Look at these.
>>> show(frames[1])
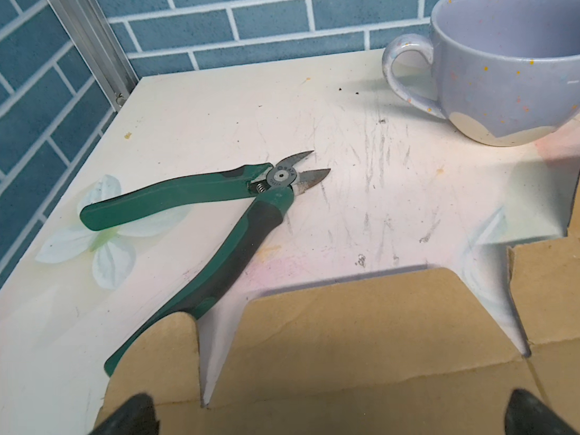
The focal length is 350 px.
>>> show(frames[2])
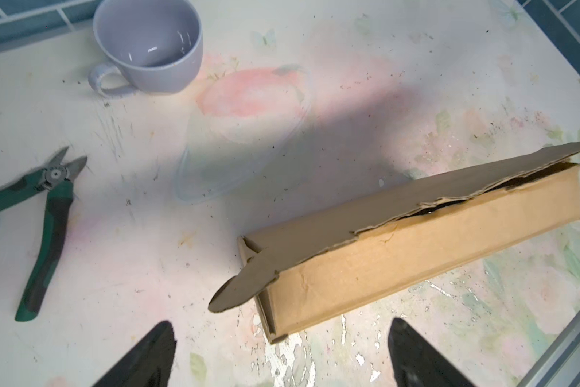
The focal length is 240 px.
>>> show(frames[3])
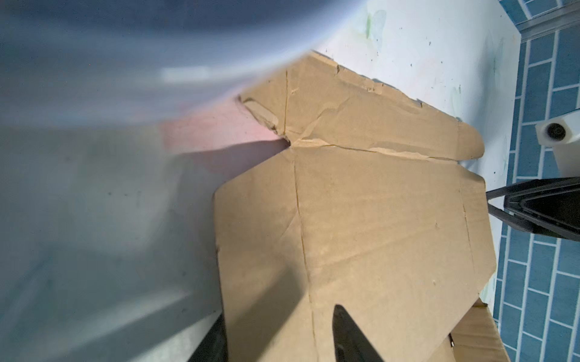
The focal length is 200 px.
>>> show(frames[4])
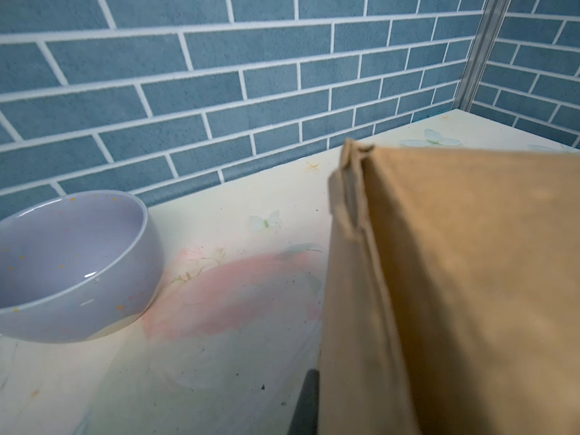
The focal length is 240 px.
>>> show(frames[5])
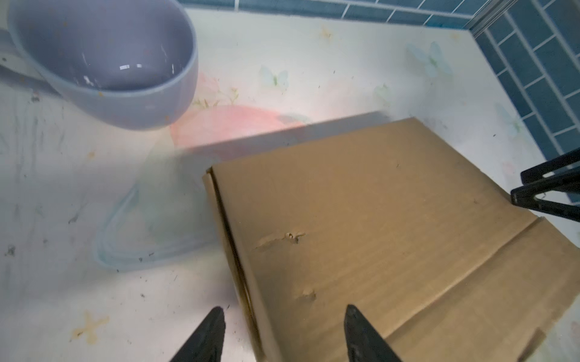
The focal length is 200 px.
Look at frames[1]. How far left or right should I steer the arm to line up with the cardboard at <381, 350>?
Estimate: 30 mm to the right.
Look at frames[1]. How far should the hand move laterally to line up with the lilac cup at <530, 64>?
Roughly 118 mm to the right.
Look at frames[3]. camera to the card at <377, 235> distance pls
Maybe 150 mm.
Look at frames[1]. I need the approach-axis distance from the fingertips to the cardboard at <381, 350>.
The cardboard at <381, 350> is 69 mm ahead.
